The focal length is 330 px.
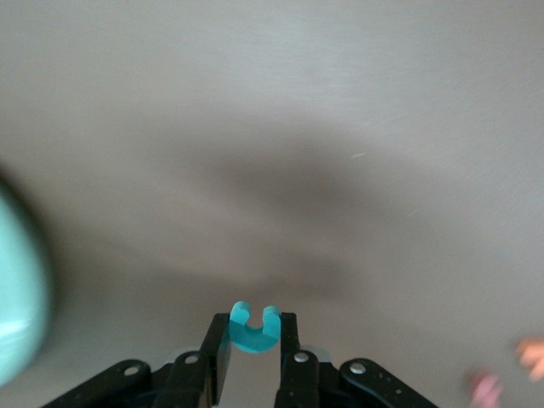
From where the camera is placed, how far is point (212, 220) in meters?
0.21

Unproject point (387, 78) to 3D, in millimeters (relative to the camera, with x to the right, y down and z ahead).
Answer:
(61, -70, 178)

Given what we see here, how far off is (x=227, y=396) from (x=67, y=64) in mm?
249

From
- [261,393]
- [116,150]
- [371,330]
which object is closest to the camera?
[116,150]

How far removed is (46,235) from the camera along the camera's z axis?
219 millimetres

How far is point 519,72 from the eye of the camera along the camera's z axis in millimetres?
172

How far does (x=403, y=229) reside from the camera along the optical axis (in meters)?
0.20

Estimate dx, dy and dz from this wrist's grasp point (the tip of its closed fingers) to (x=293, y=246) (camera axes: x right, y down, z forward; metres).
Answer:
(0.022, -0.037, 0.046)

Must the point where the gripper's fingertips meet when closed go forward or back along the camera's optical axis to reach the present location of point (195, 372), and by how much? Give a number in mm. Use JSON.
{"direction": "back", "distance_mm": 56}

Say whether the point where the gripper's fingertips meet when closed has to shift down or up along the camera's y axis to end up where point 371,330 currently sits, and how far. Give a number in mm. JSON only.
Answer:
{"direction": "down", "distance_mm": 21}

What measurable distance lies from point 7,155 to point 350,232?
22.1 centimetres

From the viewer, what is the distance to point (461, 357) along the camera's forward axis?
0.23 meters

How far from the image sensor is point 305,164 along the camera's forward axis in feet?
0.64

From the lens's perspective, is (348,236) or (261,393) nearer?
(348,236)

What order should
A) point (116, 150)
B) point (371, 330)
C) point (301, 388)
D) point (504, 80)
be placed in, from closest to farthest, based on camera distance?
1. point (301, 388)
2. point (504, 80)
3. point (116, 150)
4. point (371, 330)

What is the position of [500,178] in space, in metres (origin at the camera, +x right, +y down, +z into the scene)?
(0.130, -0.017, 0.188)

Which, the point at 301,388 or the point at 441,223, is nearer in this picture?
the point at 301,388

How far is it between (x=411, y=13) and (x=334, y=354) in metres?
0.21

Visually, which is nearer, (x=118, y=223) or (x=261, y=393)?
(x=118, y=223)

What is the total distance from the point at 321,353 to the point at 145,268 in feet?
0.43

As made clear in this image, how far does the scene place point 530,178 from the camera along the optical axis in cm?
18.7

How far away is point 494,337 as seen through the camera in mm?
218

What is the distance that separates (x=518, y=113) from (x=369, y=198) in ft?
0.30

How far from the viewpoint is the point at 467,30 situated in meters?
0.17

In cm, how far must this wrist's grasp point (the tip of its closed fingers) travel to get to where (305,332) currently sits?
7.5

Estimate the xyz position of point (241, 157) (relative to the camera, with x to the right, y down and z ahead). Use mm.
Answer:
(-19, -30, 196)

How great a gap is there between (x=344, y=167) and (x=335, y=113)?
0.102 ft
